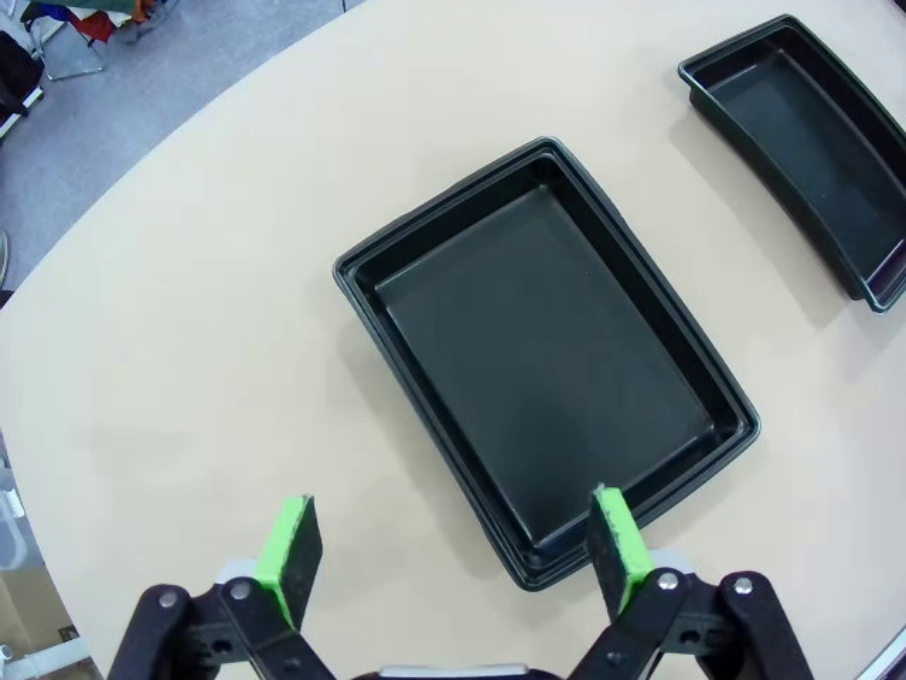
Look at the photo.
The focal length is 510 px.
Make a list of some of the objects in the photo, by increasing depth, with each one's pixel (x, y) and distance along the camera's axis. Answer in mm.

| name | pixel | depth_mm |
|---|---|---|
| black plastic tray | [830, 153] | 261 |
| black plastic tray | [544, 353] | 262 |

